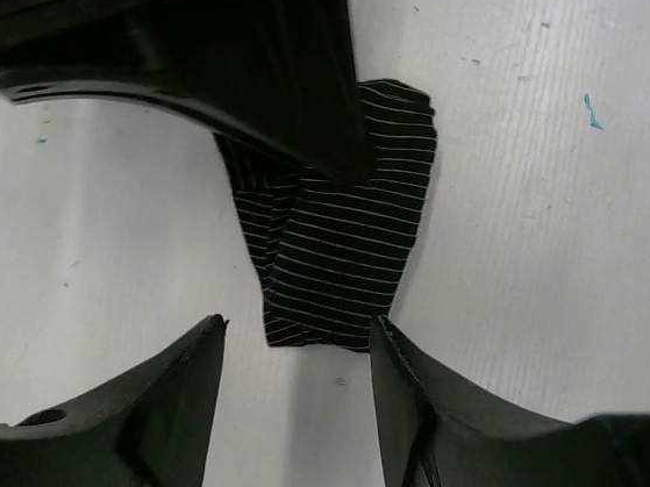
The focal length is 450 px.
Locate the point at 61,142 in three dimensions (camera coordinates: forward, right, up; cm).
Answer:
(23.8, -13.9, 5.3)

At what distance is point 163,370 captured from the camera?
3.75 inches

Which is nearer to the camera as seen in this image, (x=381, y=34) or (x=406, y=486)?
(x=406, y=486)

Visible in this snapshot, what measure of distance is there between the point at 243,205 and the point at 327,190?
4.4cm

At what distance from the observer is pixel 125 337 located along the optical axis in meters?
0.233

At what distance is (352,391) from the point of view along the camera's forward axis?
0.213 m

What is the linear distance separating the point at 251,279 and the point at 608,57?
0.611 feet

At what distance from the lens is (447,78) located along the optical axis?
0.203m

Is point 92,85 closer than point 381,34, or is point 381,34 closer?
point 92,85

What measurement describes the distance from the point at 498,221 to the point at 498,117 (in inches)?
1.80

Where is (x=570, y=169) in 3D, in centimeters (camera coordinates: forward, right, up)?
(19.5, 10.6, 3.2)

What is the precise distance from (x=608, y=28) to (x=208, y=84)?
17.2 centimetres

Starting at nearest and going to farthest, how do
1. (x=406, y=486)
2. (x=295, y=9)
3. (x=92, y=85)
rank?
1. (x=406, y=486)
2. (x=92, y=85)
3. (x=295, y=9)

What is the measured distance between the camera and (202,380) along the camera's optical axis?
113 millimetres

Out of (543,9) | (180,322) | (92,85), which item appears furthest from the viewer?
(180,322)

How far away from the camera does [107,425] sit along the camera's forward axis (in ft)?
0.214

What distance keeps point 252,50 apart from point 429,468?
12.1cm

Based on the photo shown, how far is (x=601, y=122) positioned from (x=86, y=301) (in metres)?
0.261

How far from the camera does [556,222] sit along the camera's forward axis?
0.196 m

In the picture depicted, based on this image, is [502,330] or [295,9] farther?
[502,330]

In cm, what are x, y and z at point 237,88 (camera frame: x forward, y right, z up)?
(13.7, -2.6, 4.7)

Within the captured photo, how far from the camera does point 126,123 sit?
0.231 metres

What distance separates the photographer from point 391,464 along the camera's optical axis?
10.8 cm
